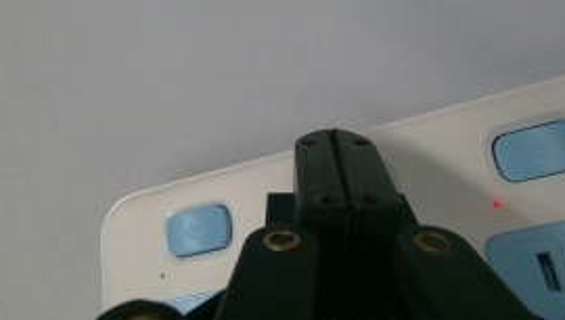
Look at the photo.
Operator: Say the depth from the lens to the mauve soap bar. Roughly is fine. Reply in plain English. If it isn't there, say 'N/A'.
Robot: N/A
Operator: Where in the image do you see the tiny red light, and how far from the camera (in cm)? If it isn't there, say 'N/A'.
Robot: [496, 203], 10 cm
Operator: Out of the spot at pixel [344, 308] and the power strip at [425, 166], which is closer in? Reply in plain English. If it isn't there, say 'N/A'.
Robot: The closer one is the spot at pixel [344, 308].
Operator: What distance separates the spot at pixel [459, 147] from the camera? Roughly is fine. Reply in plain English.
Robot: Depth: 10 cm.
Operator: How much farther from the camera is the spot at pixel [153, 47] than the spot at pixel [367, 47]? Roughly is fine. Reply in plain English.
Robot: Estimated 3 cm.
